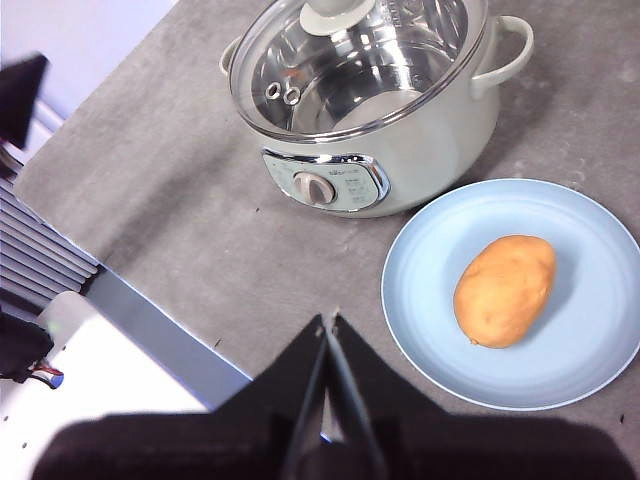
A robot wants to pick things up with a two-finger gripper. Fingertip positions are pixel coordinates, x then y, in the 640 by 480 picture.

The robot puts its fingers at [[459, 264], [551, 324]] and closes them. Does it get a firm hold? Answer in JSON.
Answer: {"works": true}

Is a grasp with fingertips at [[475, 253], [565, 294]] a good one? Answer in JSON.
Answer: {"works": true}

